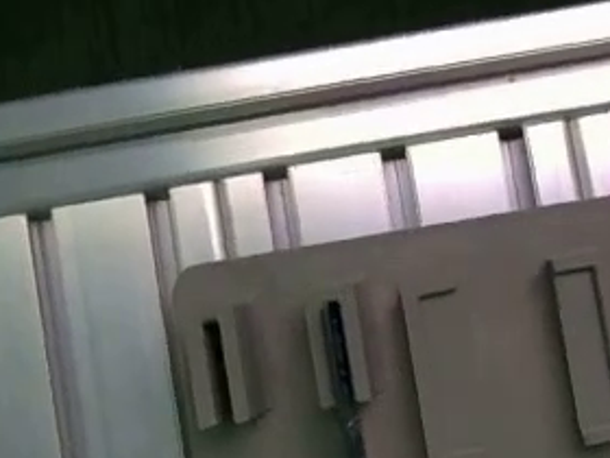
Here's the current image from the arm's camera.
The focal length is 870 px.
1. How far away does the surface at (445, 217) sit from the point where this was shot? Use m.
It's about 0.282 meters away.
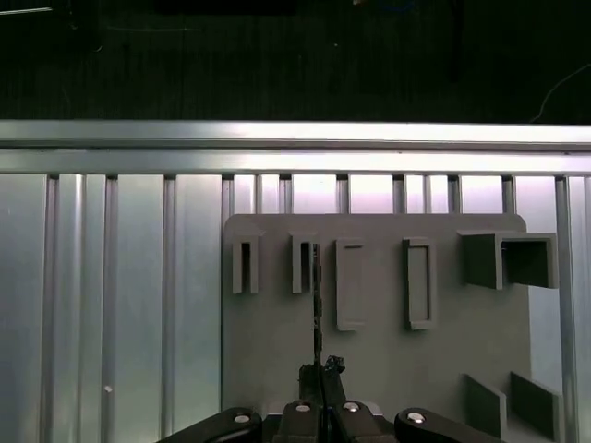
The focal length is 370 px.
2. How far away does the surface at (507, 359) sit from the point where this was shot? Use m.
It's about 0.246 meters away.
